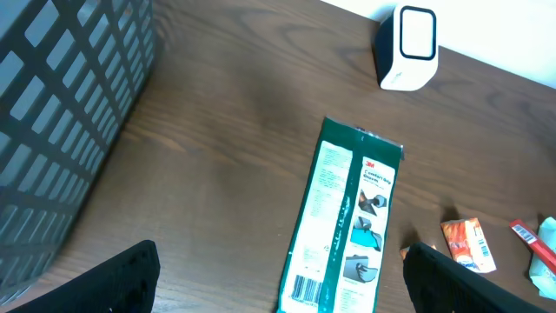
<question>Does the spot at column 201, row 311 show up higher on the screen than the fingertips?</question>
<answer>No.</answer>
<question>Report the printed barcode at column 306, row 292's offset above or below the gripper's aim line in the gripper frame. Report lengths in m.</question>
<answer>You'd move 0.244 m down.</answer>
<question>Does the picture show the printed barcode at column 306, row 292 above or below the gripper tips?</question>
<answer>The printed barcode at column 306, row 292 appears below the gripper tips in the picture.</answer>
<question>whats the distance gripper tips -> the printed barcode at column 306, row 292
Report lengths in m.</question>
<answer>I'd put it at 0.304 m.</answer>
